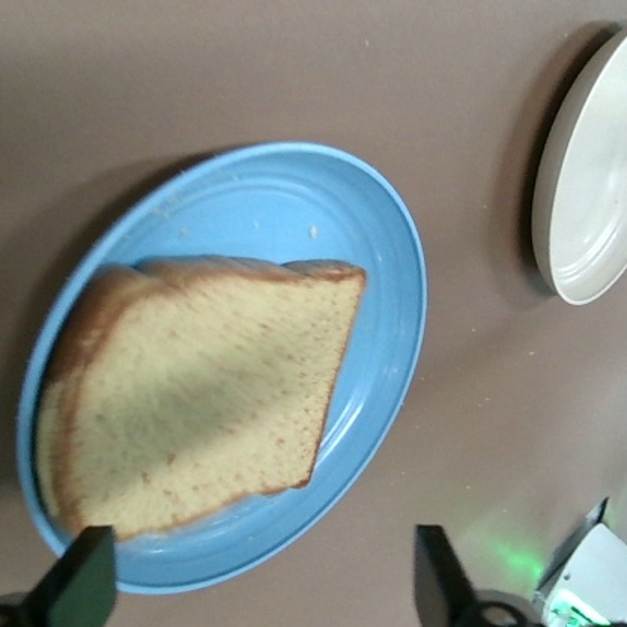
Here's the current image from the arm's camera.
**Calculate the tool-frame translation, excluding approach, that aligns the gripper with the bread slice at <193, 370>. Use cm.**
Move 3.0 cm left and 4.0 cm up.

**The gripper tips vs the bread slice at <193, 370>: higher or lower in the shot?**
The gripper tips are lower in the shot.

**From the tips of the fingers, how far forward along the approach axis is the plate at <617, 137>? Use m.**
0.273 m more.

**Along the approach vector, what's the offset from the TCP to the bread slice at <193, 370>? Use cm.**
5.4 cm in the pointing direction.

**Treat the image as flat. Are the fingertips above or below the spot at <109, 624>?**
The fingertips appear above the spot at <109, 624> in the image.

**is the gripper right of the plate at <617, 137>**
No

